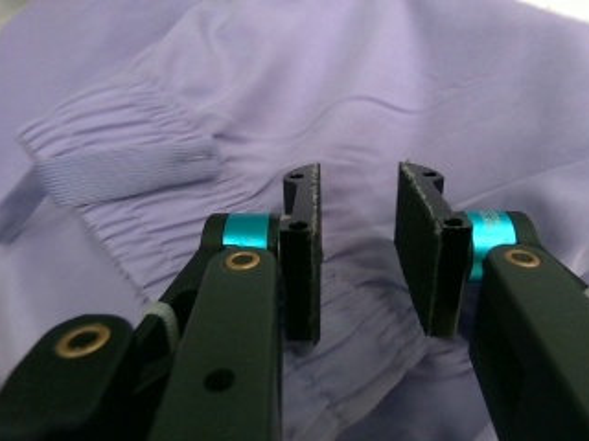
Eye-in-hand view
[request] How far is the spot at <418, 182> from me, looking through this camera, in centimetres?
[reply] 9.3 cm.
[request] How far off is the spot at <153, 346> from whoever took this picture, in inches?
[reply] 2.5 in.
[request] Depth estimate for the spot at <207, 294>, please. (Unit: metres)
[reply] 0.062 m.
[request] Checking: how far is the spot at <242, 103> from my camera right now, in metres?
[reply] 0.160 m.
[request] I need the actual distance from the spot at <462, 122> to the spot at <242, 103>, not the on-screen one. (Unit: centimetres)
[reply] 8.6 cm.
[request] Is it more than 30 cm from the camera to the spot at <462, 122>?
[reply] No.
